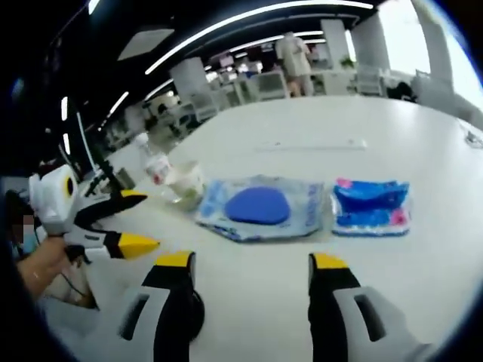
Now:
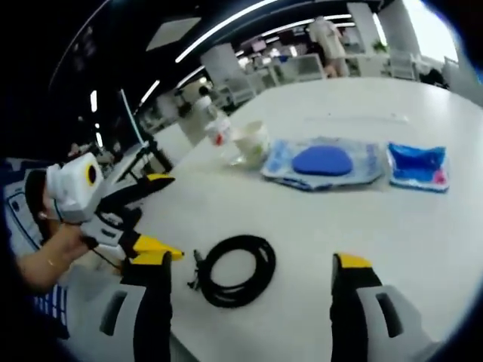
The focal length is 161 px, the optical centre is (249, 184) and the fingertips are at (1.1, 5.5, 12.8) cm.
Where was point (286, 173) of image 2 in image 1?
[218, 220]
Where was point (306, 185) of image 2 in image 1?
[235, 235]
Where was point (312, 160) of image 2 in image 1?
[246, 205]
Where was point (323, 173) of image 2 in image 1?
[256, 222]
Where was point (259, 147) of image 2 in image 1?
[192, 190]
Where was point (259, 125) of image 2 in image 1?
[193, 166]
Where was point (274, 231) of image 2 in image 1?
[203, 282]
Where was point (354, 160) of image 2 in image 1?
[292, 205]
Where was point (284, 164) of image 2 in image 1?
[218, 209]
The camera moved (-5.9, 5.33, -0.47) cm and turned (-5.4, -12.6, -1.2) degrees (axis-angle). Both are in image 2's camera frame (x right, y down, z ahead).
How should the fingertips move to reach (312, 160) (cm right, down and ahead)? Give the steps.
Same point in image 1: (246, 205)
Lens distortion: too large to triangulate
Depth: about 26.6 cm
Right of the camera: about 11.2 cm
Down from the camera: about -4.3 cm
From the fingertips = (right, down, depth) - fingertips = (11.2, -4.3, 26.6) - (1.1, 5.5, 12.8) = (10.1, -9.8, 13.8) cm
If I closed now, would that point be between the fingertips? no
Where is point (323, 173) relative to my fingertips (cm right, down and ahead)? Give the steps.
Same point in image 1: (256, 222)
Lens distortion: small
Without the rotation = (256, 222) rotated by (5.4, 12.6, 1.2) degrees = (291, 208)
Parallax in y = 208 - 173 = 35 px
Pixels from centre = 208 - 184 = 24 px
Depth = (focal length * move down - pixels from centre * move ahead) / parallax = (161 * 5.33 - 24 * (-0.47)) / 35 = (858.13 - (-11.28)) / 35 = 869.41 / 35 = 24.8 cm
Right of the camera: about 12.4 cm
Down from the camera: about -1.8 cm
From the fingertips = (right, down, depth) - fingertips = (12.4, -1.8, 24.8) - (1.1, 5.5, 12.8) = (11.3, -7.3, 12.0) cm
If I closed now, would that point be between the fingertips? no
